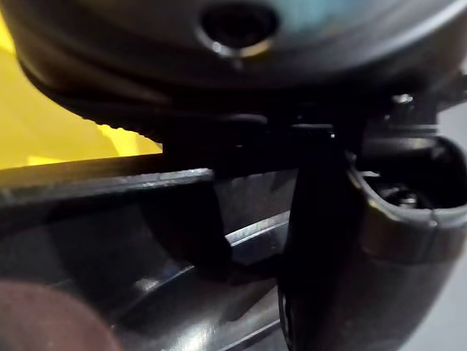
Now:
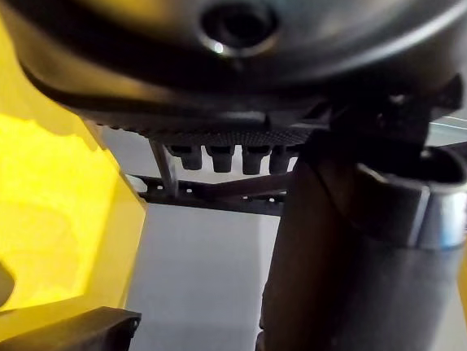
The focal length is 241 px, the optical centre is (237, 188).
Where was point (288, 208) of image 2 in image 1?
on the gripper
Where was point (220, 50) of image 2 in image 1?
moved
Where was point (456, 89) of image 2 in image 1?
on the gripper
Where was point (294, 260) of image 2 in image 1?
on the gripper
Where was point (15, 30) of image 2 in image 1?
on the gripper
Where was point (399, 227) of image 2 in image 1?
on the gripper
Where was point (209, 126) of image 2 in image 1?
on the gripper
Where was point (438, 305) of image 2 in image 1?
moved
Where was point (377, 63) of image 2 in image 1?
on the gripper
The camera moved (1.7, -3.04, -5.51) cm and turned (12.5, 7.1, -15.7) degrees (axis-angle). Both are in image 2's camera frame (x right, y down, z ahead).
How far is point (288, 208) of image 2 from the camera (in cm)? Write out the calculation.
In image 1: it moves with the camera, so can't triangulate
Depth ≈ 6.7 cm
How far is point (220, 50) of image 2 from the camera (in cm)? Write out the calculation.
In image 1: it moved, so can't triangulate
Depth ≈ 4.4 cm
